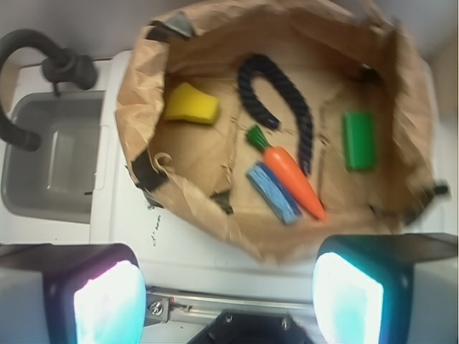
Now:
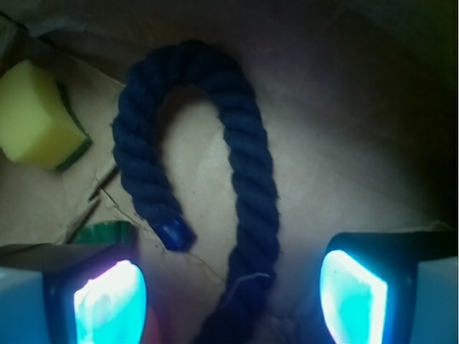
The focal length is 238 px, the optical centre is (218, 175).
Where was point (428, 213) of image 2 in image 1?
[346, 82]
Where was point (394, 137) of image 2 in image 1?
[326, 63]
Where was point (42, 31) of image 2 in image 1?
[175, 68]
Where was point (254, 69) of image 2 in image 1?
[274, 57]
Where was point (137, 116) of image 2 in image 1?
[247, 86]
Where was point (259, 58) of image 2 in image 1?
[275, 53]
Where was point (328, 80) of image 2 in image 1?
[301, 53]
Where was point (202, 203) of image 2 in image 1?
[275, 110]
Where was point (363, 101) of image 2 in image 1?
[313, 55]
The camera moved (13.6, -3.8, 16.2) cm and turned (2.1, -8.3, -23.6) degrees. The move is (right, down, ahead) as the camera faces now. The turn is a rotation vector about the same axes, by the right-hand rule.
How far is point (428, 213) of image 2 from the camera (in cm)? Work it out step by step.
Same point in image 1: (346, 82)
Lens distortion: too large to triangulate
Estimated depth ≈ 8.4 cm
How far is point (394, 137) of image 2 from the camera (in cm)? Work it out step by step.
Same point in image 1: (326, 63)
Lens distortion: too large to triangulate
Estimated depth ≈ 8.8 cm
